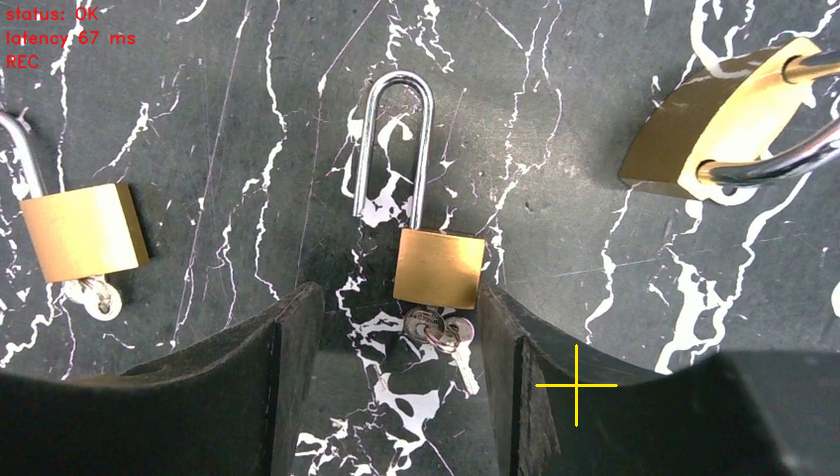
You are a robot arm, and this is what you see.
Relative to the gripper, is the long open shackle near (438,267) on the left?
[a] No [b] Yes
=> a
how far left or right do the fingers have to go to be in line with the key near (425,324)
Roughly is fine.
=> right: 1 cm
